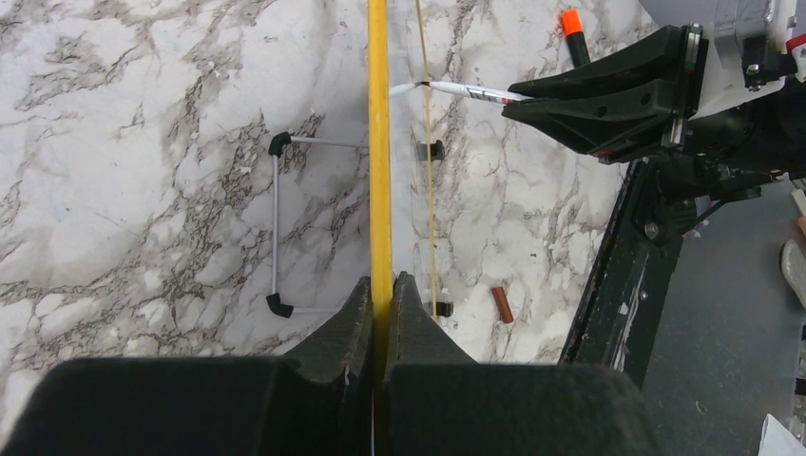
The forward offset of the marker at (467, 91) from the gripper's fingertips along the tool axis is 22.4 cm.
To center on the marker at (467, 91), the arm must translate right.
